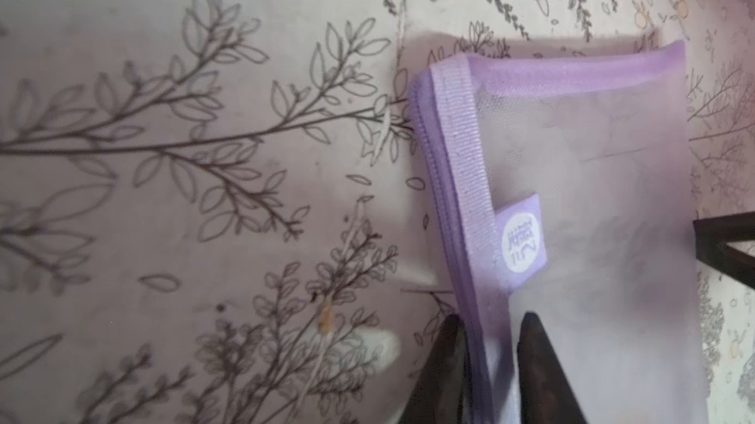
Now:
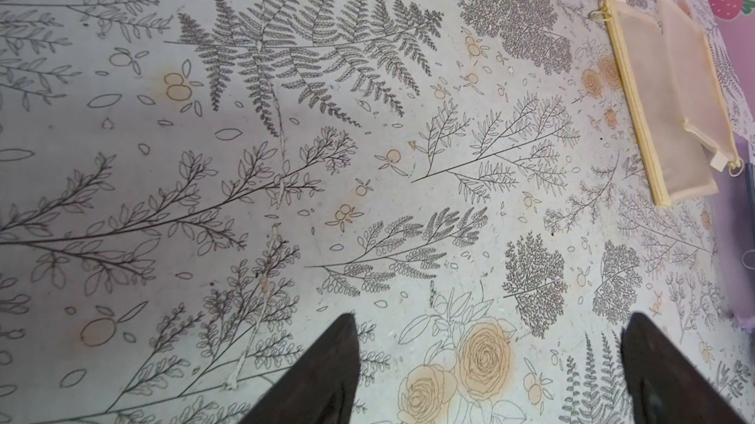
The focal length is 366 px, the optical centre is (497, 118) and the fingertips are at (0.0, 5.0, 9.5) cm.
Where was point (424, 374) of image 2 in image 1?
out of view
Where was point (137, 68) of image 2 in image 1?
out of view
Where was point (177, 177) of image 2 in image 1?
[175, 47]
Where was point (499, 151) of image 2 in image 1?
[690, 139]
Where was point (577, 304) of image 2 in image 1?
[725, 382]
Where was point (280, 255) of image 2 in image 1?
[362, 261]
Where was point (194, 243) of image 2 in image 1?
[193, 210]
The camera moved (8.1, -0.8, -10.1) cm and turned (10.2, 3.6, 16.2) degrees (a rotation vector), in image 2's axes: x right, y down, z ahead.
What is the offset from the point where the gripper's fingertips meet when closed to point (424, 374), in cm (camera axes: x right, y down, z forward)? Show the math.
Match in image 1: out of view, so can't triangulate
Depth ≈ 19.7 cm
Right of the camera ≈ -3.9 cm
Down from the camera ≈ 12.9 cm
Offset = (right, down, depth) - fingertips = (-3.9, 12.9, 19.7) - (0.0, 5.0, 9.5) = (-3.9, 7.9, 10.2) cm
Between the fingers? no
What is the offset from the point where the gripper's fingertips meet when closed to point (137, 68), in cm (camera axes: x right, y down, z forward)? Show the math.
Match in image 1: out of view, so can't triangulate
Depth ≈ 16.8 cm
Right of the camera = (x - centre x) * depth / focal length = (137 - 497) * 16.8 / 366 = -16.5 cm
Down from the camera = (y - centre y) * depth / focal length = (68 - 118) * 16.8 / 366 = -2.3 cm
Offset = (right, down, depth) - fingertips = (-16.5, -2.3, 16.8) - (0.0, 5.0, 9.5) = (-16.5, -7.3, 7.3) cm
Between the fingers? no
